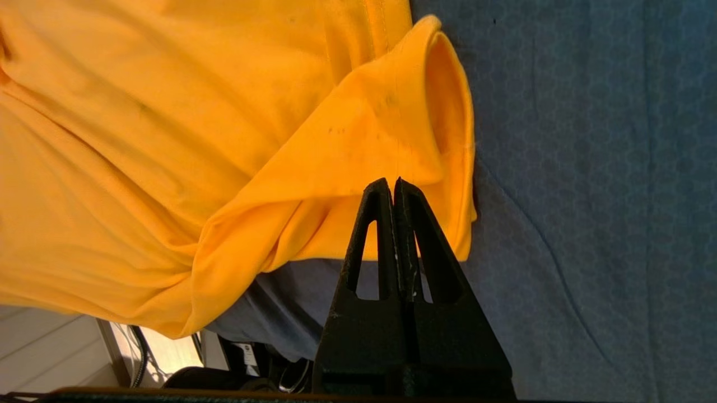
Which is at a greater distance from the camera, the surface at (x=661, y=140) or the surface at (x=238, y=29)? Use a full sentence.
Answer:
Of the surface at (x=661, y=140) and the surface at (x=238, y=29), the one sitting further away is the surface at (x=238, y=29).
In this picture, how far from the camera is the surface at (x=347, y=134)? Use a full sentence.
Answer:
The surface at (x=347, y=134) has a depth from the camera of 16.4cm.
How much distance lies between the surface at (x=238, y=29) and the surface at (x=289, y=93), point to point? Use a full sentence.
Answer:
The Euclidean distance from the surface at (x=238, y=29) to the surface at (x=289, y=93) measures 4.1cm.
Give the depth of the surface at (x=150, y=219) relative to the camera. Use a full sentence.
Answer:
The distance from the camera to the surface at (x=150, y=219) is 24.4cm.
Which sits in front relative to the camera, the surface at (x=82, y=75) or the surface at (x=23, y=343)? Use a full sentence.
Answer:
From the camera's viewpoint, the closer of the surface at (x=82, y=75) and the surface at (x=23, y=343) is the surface at (x=82, y=75).
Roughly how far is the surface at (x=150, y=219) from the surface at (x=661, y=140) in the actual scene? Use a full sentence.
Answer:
The real-world distance between the surface at (x=150, y=219) and the surface at (x=661, y=140) is approximately 28.3cm.
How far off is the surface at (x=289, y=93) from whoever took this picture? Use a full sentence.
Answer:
The distance from the camera to the surface at (x=289, y=93) is 18.7cm.
